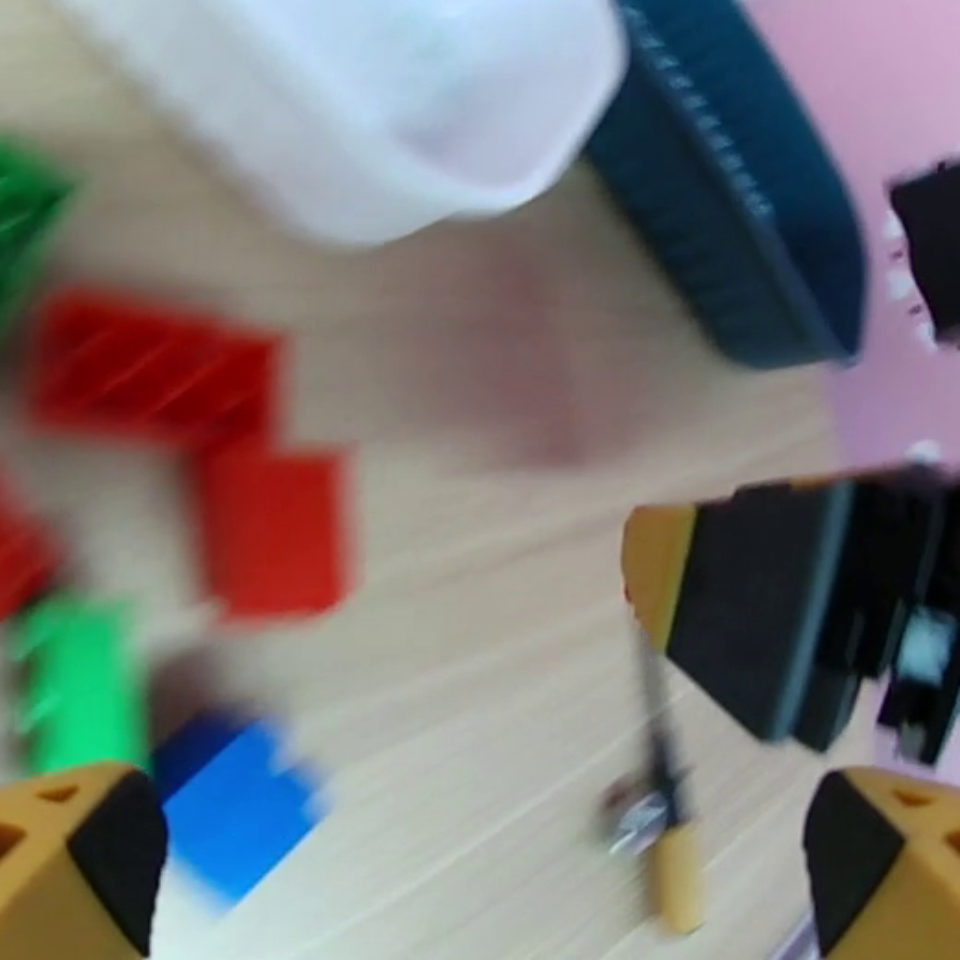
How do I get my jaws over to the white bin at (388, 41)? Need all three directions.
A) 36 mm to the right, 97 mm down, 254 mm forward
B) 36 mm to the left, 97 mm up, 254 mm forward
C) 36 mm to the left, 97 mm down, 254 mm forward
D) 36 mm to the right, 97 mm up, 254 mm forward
B
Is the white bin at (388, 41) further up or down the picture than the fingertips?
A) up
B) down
A
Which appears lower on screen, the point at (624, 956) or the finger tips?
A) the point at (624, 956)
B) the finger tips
A
